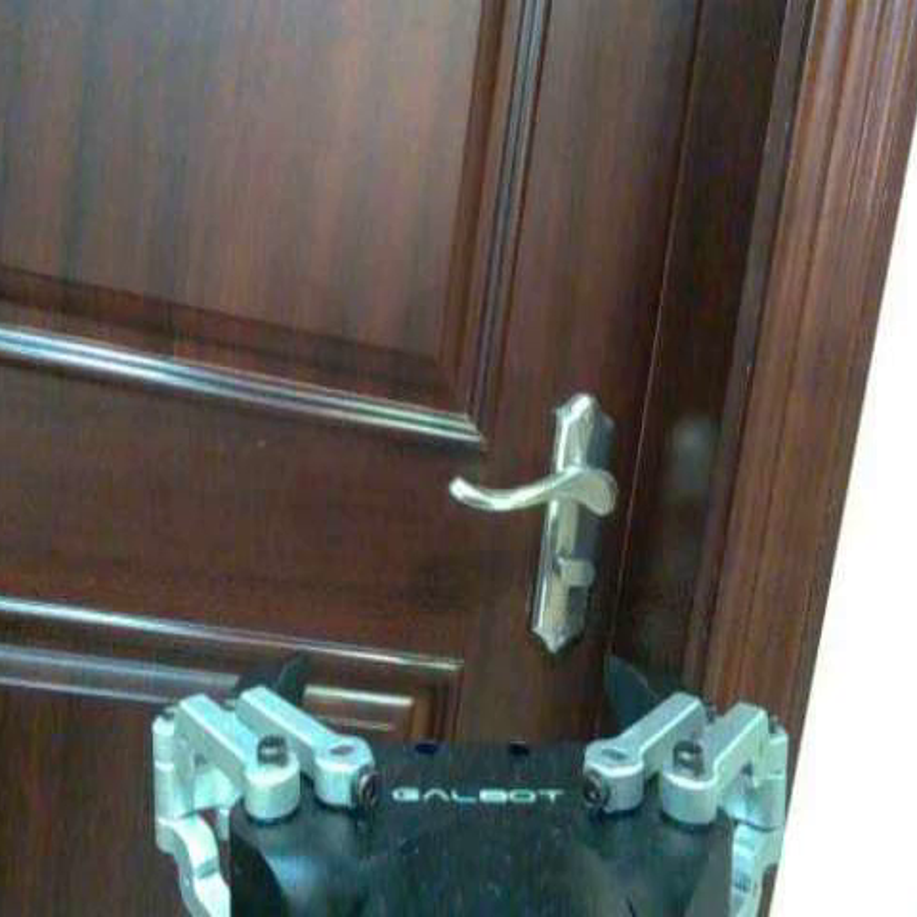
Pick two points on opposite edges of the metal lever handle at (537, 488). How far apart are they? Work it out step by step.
True size ≈ 11.4 cm
Edges: (449, 486), (616, 491)
Apparent size = √((616 - 449)² + (491 - 486)²) = 167 px
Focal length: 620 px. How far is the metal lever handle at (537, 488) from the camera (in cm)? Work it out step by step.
Depth = focal length · true size / apparent size = 620 · 11.4 / 167 = 42.3 cm
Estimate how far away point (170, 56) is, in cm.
39.5
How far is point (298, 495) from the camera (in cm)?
43.2
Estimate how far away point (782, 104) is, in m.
0.36
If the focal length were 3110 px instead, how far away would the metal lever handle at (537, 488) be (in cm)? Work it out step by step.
Depth = focal length · true size / apparent size = 3110 · 11.4 / 167 = 212.3 cm
